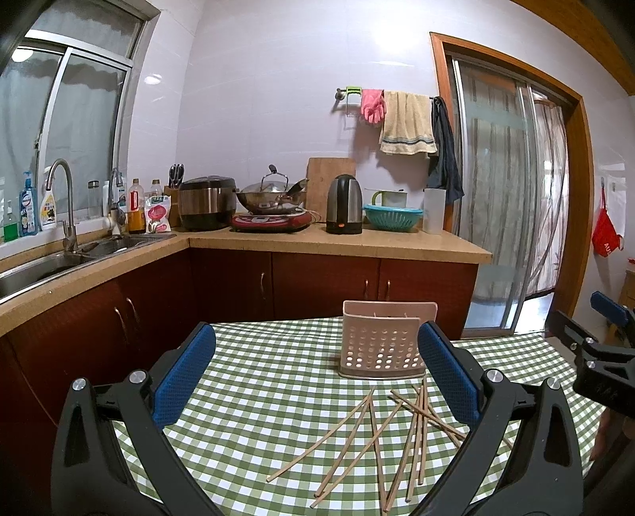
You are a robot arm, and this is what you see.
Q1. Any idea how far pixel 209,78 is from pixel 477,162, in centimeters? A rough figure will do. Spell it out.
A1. one hundred ninety-two centimetres

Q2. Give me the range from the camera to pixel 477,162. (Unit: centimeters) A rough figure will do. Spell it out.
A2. one hundred thirty-four centimetres

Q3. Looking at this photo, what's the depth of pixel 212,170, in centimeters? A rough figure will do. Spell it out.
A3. one hundred thirty-six centimetres

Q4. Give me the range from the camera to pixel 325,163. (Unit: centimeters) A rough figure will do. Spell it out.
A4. one hundred twenty-four centimetres

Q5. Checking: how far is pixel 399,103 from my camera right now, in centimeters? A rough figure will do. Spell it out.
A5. one hundred three centimetres

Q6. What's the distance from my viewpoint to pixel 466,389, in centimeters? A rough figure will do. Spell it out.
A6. six centimetres

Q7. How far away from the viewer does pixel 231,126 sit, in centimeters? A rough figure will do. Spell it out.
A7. one hundred twenty-eight centimetres

